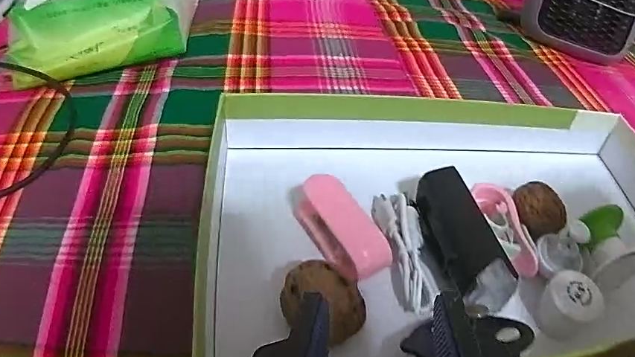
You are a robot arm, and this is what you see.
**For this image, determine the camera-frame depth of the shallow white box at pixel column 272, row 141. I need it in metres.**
0.237 m

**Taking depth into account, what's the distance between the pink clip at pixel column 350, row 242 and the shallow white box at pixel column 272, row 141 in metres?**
0.088 m

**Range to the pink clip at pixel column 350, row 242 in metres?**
0.177 m

